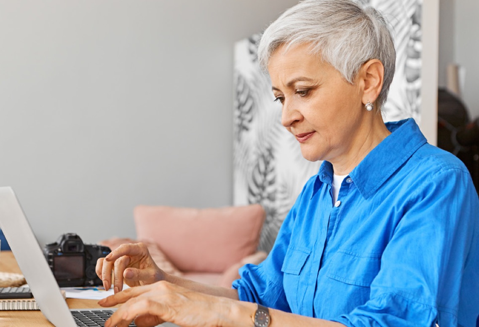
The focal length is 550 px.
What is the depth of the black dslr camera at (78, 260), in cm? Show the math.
Endpoints: (45, 251), (111, 251)
Physical span ≈ 18.8 cm
Span in pixels = 111 - 45 = 66 px
Distance from the camera = focal length · physical span / span in pixels = 550 · 18.8 / 66 = 156.7 cm
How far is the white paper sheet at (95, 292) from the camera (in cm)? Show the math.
Endpoints: (63, 290), (129, 287)
Physical span ≈ 17.5 cm
Span in pixels = √((129 - 63)² + (290 - 287)²) = 66 px
Distance from the camera = focal length · physical span / span in pixels = 550 · 17.5 / 66 = 145.8 cm
